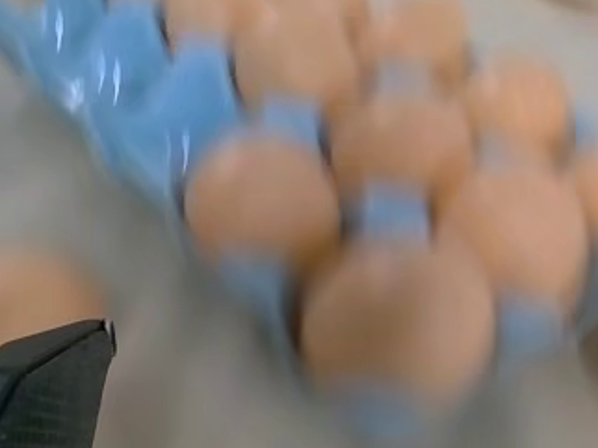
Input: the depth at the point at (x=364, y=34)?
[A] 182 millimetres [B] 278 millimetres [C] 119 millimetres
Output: [B] 278 millimetres
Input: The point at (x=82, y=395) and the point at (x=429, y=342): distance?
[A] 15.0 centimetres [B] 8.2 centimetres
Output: [B] 8.2 centimetres
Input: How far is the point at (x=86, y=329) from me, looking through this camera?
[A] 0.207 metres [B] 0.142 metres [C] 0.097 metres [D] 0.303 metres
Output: [C] 0.097 metres
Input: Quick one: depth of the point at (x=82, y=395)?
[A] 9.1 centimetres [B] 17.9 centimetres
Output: [A] 9.1 centimetres
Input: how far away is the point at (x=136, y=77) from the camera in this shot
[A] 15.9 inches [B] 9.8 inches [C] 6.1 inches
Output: [B] 9.8 inches
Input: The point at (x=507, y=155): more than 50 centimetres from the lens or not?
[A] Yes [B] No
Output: [B] No
